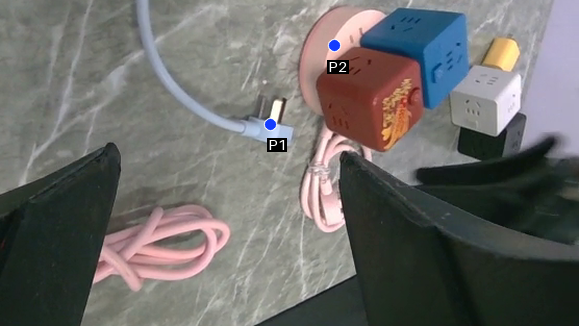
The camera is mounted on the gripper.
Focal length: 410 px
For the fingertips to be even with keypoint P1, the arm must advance 4 inches.
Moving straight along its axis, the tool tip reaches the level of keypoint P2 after 6 inches.
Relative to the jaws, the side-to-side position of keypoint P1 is 1 inch right.
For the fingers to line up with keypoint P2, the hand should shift 3 inches right.
